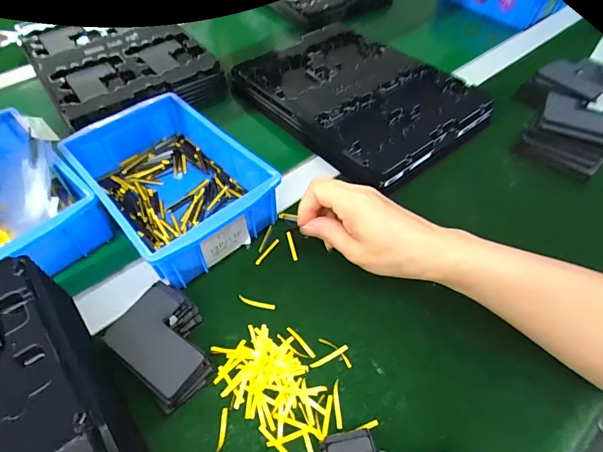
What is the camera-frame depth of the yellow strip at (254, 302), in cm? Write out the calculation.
Edges: (238, 298), (275, 309)
Actual span across the view ≈ 3.3 cm
Apparent span = sqrt((275 - 238)^2 + (309 - 298)^2) = 39 px
Focal length ≈ 370 px
Depth = focal length * actual span / apparent span = 370 * 3.3 / 39 = 31.3 cm
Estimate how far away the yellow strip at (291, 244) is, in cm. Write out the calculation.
Edges: (288, 231), (296, 261)
Actual span across the view ≈ 3.1 cm
Apparent span = sqrt((296 - 288)^2 + (261 - 231)^2) = 31 px
Depth = focal length * actual span / apparent span = 370 * 3.1 / 31 = 37.0 cm
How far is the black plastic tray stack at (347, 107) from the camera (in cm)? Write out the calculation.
Edges: (244, 61), (441, 157)
Actual span across the view ≈ 29.4 cm
Apparent span = sqrt((441 - 244)^2 + (157 - 61)^2) = 219 px
Depth = focal length * actual span / apparent span = 370 * 29.4 / 219 = 49.7 cm
